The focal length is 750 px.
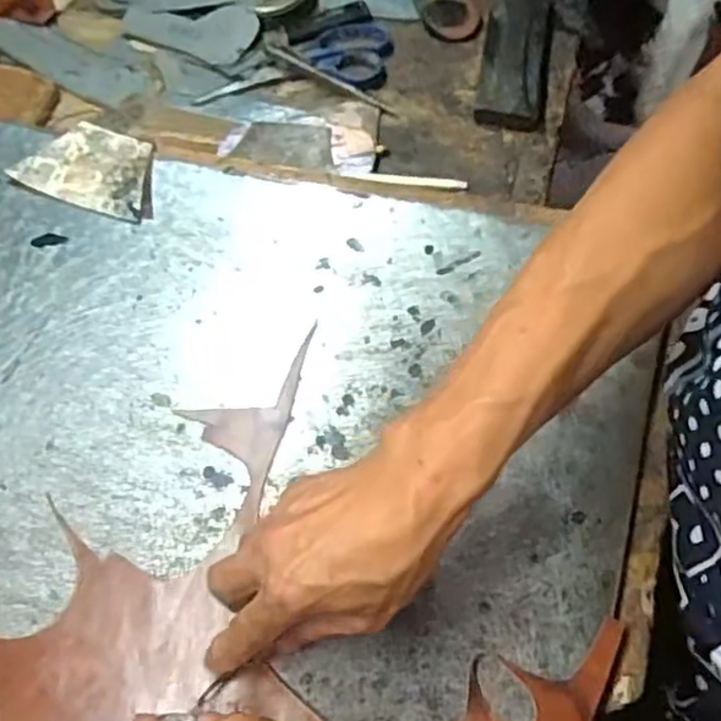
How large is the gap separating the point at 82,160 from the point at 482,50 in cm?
34.8

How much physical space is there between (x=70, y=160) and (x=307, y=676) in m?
0.432

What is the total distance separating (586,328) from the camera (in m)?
0.345

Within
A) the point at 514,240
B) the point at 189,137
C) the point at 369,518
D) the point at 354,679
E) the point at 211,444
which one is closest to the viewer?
the point at 369,518

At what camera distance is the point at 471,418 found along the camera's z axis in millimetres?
347

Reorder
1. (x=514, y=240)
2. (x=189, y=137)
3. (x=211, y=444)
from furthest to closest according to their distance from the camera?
1. (x=189, y=137)
2. (x=514, y=240)
3. (x=211, y=444)

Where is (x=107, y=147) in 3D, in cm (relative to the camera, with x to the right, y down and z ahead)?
(-20.2, -16.9, 60.4)

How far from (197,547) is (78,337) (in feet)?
0.592

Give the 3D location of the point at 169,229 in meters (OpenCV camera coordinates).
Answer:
(-0.144, -0.098, 0.570)

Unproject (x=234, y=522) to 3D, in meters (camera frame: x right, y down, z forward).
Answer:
(-0.077, 0.099, 0.457)

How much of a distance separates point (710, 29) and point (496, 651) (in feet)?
2.798

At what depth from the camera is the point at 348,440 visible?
480 mm

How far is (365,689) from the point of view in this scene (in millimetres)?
408

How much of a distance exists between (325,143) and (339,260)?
131 mm

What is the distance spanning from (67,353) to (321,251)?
0.192 meters

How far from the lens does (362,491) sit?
0.357 m

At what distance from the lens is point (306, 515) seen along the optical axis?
364mm

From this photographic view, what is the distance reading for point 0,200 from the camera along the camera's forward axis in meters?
0.592

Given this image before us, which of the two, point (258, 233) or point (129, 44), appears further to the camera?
point (129, 44)

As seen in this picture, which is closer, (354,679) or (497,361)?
(497,361)

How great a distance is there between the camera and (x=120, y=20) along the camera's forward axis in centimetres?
70.8

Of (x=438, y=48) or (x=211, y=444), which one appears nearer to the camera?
(x=211, y=444)

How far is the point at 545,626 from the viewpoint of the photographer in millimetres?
415
